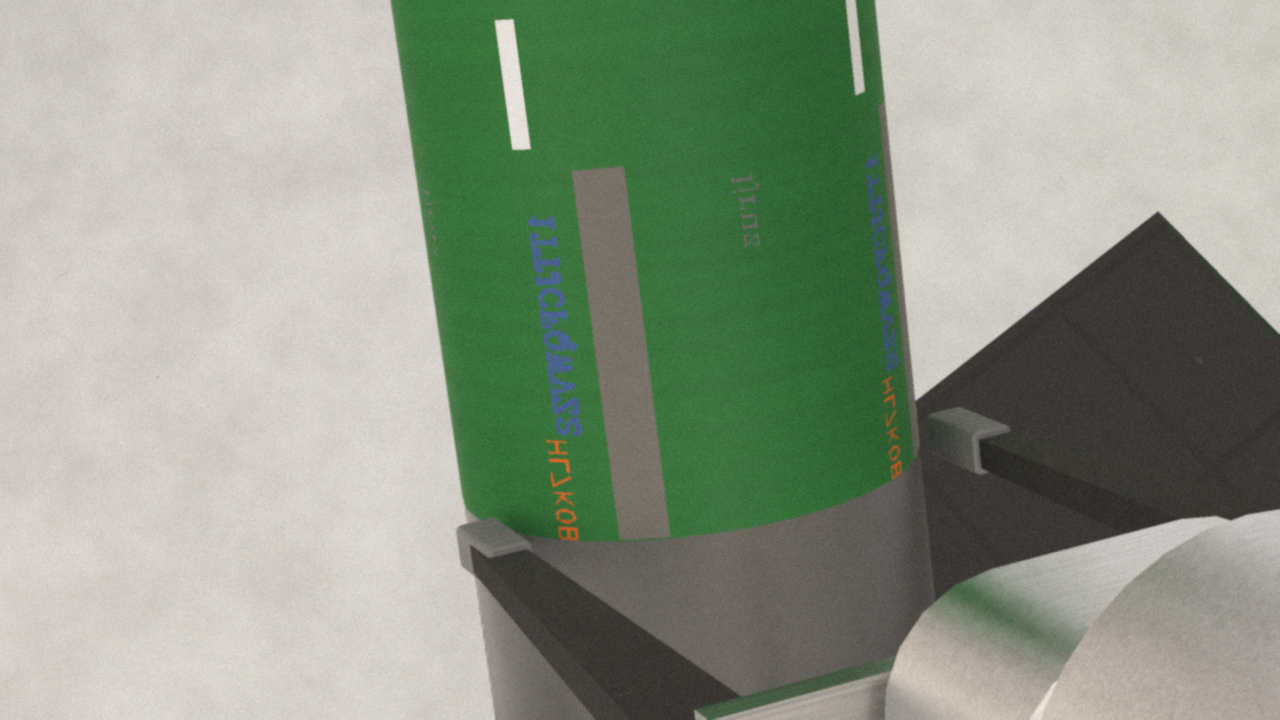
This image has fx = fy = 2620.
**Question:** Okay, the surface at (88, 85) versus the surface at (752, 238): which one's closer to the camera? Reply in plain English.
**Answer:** Going with the surface at (752, 238).

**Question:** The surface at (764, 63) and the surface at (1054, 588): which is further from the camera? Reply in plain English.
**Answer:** The surface at (764, 63), by depth.

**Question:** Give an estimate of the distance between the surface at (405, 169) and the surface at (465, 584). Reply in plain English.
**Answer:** approx 25.1 centimetres

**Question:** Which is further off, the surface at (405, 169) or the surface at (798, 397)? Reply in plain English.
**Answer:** It's the surface at (405, 169).

